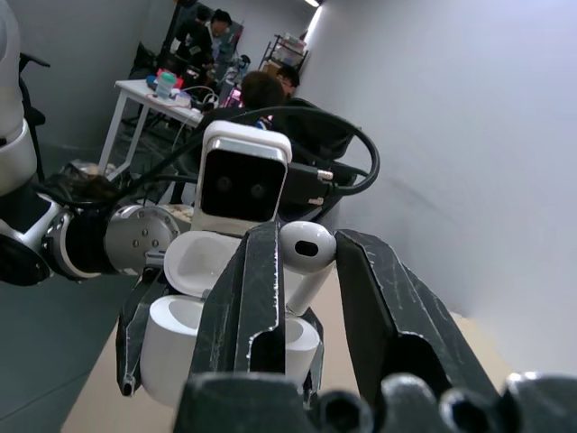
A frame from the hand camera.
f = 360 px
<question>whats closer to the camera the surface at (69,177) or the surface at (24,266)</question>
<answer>The surface at (24,266).</answer>
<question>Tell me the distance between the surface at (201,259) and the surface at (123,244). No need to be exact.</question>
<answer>Approximately 0.13 m.</answer>
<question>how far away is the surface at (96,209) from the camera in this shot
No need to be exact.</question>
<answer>Approximately 0.29 m.</answer>
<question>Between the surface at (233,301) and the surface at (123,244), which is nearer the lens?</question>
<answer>The surface at (233,301).</answer>
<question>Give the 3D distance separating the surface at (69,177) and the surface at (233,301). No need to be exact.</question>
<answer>Approximately 0.35 m.</answer>
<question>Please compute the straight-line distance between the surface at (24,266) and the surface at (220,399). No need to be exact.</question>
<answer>Approximately 0.31 m.</answer>
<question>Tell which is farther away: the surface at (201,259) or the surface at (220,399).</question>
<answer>The surface at (201,259).</answer>
